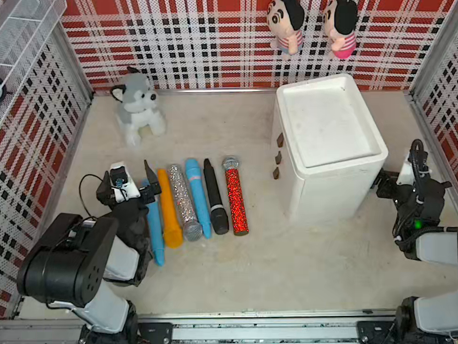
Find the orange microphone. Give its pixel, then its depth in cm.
(173, 231), 88.2 cm
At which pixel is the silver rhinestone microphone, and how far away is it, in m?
(192, 230), 0.869 m
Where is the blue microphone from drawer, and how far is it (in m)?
(192, 165), 1.022 m
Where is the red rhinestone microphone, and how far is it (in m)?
(237, 206), 0.929 m
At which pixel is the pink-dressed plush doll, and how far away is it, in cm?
(340, 14), 95.5 cm
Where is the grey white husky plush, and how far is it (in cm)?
(138, 98), 97.8 cm
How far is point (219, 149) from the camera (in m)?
1.082
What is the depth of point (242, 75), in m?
1.258
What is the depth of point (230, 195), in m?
0.955
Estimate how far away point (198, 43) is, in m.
1.148
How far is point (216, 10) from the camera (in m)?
1.044
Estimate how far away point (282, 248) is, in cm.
89.2
